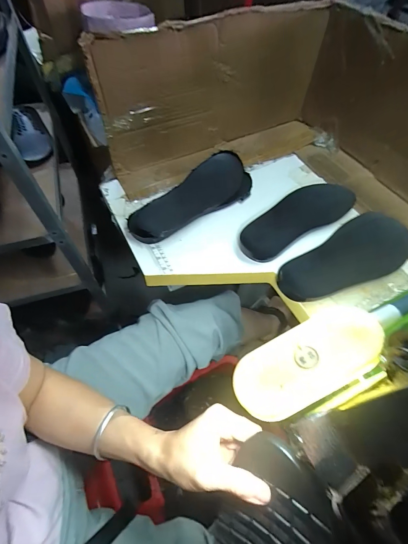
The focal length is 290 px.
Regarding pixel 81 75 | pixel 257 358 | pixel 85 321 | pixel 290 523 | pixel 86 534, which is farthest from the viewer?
pixel 85 321

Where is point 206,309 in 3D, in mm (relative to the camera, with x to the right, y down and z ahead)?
(5, 74, 571)

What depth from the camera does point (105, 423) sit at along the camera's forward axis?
336 mm

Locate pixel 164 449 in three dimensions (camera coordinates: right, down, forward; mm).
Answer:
(-39, 179, 289)

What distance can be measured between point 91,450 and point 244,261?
0.358 metres

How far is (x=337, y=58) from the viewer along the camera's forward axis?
62.7cm

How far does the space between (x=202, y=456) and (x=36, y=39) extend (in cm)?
112.8

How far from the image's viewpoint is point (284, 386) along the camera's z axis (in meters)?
0.144

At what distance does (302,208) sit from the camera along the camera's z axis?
55.2cm

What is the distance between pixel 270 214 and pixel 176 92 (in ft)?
0.962

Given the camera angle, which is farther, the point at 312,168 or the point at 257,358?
the point at 312,168

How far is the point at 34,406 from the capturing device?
351 mm

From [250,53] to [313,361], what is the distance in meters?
0.631

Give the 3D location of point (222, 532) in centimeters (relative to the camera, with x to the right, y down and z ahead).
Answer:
(1.8, 24.8, 27.5)

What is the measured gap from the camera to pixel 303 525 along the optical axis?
23.3 cm

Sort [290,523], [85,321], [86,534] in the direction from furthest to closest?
[85,321] → [86,534] → [290,523]

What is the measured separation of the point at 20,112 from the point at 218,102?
0.705 m

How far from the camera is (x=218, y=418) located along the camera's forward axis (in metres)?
0.289

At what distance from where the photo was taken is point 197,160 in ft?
2.195

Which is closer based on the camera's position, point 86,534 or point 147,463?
point 147,463

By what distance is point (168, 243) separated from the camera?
21.06 inches

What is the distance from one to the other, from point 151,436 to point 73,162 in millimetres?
1086

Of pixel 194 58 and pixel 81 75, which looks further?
pixel 81 75
